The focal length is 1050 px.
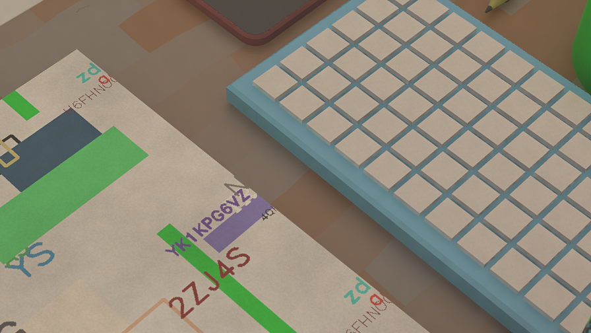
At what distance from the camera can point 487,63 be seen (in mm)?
539

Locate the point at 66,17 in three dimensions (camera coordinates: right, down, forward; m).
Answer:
(-0.125, -0.081, 0.572)

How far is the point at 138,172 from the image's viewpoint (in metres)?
0.49

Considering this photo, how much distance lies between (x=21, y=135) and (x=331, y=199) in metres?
0.15

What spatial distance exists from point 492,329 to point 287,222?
10.2cm

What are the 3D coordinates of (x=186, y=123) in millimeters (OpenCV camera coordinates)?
(-55, -22, 530)

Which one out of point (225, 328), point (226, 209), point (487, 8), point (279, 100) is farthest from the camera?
point (487, 8)

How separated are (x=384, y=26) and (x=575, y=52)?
10.3 centimetres

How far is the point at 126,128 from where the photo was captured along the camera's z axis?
0.50 meters

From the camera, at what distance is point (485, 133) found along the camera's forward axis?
1.668 feet

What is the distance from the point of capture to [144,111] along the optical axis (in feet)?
1.67

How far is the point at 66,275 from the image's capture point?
0.45 meters

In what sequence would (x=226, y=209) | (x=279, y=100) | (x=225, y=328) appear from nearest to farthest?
(x=225, y=328)
(x=226, y=209)
(x=279, y=100)

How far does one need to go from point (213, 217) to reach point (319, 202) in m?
0.06

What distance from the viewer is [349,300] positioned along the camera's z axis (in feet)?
1.48

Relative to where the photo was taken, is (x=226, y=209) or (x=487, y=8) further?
(x=487, y=8)

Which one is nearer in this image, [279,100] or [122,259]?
[122,259]

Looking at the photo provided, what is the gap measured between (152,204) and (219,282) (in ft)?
0.17

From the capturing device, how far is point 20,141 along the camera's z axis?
1.630 feet

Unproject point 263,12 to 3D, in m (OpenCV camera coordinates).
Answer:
(-0.017, -0.083, 0.567)

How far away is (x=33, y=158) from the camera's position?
49.1cm

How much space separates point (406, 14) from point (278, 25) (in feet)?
0.23
